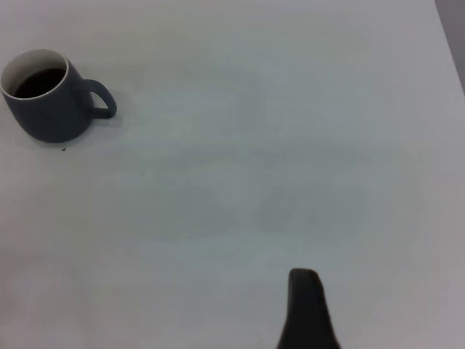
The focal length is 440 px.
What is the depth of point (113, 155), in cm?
55.5
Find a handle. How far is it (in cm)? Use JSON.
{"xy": [94, 86], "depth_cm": 54.2}
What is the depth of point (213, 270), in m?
0.48
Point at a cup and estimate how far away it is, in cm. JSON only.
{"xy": [47, 96], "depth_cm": 49.8}
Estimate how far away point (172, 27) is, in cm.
66.7
